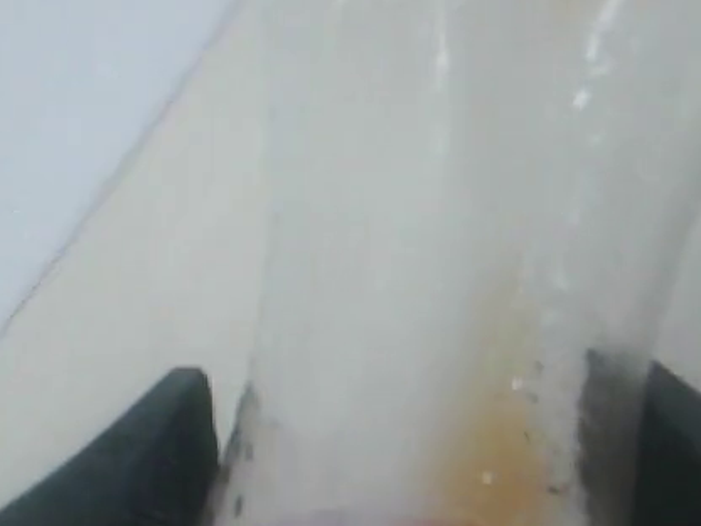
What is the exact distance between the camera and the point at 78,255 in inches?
14.97

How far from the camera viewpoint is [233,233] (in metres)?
0.329

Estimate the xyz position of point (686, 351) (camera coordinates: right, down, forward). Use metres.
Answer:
(0.096, 0.025, 0.234)

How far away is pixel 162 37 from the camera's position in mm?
328

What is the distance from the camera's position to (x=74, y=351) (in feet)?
1.254

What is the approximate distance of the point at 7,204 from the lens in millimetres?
363

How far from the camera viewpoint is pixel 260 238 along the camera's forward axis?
1.053ft

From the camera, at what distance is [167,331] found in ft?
1.149

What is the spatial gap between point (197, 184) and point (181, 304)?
0.163ft

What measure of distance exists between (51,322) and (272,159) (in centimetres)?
14.6

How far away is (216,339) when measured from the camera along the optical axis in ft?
1.100

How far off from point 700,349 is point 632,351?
0.060 feet

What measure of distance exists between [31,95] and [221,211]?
81mm

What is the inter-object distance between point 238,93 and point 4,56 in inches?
3.26

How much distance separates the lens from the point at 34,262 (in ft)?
1.304

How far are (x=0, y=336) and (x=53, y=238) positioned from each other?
6.1 centimetres

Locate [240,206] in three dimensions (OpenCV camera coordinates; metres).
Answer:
(-0.043, -0.022, 0.327)

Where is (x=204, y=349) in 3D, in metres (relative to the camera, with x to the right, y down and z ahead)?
(-0.059, 0.035, 0.339)
